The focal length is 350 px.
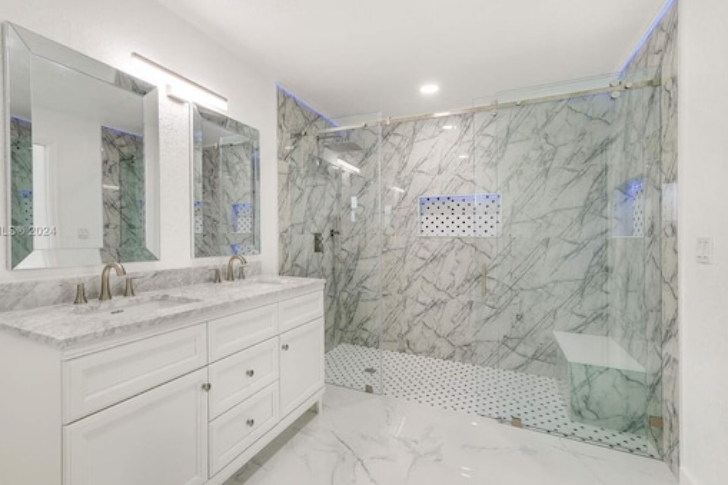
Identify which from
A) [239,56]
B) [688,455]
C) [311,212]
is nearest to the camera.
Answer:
[688,455]

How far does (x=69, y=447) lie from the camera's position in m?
0.98

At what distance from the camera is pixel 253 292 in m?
1.81

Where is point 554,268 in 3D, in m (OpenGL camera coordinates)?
(1.31, -0.17, -2.61)

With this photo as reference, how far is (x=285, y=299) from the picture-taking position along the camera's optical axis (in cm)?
204

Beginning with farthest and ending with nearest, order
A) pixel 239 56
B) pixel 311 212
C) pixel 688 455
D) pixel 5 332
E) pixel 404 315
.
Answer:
1. pixel 404 315
2. pixel 311 212
3. pixel 239 56
4. pixel 688 455
5. pixel 5 332

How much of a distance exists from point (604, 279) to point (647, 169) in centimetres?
74

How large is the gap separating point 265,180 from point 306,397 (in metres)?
1.59

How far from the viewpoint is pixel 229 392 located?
1.59 m

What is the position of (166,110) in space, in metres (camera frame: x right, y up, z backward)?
(-1.13, 0.75, -1.86)

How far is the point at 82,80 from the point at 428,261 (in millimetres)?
3084

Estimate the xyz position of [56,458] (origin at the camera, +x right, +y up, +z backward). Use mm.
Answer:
(-917, -640, -972)

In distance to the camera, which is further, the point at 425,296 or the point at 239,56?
the point at 425,296

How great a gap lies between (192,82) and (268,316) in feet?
4.77

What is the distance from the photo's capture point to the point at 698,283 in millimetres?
1731

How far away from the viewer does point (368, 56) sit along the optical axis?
2.42 metres

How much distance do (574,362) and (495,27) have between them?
84.9 inches

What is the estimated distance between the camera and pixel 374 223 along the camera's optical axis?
10.3ft

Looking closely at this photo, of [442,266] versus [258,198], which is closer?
[258,198]

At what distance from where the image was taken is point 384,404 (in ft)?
8.71

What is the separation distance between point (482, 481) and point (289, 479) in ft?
3.19

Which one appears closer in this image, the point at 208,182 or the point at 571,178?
the point at 208,182

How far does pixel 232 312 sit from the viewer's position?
161 centimetres
